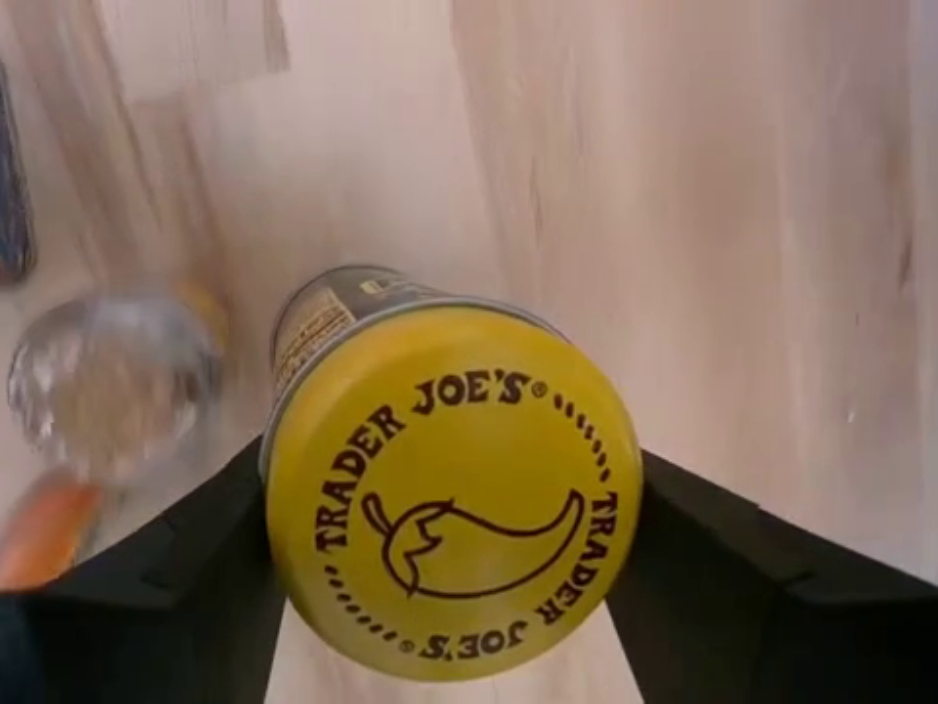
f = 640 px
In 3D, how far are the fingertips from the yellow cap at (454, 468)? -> 1.4 in.
